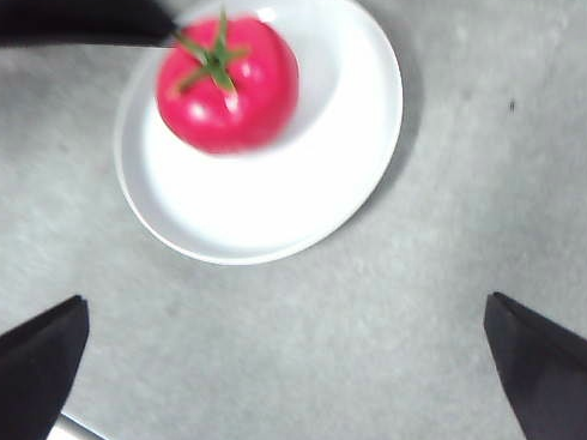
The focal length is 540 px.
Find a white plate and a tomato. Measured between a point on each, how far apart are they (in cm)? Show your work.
White plate: pixel (265, 204), depth ~ 32.5 cm
Tomato: pixel (227, 80), depth ~ 29.0 cm
Difference across the image ~ 7.1 cm
Depth difference = 32.5 - 29.0 = 3.5 cm
Total distance = sqrt(difference across the image**2 + depth difference**2) = sqrt(7.1**2 + 3.5**2) = 7.9 cm
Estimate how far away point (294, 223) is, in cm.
31.4
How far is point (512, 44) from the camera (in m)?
0.31
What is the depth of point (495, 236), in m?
0.28
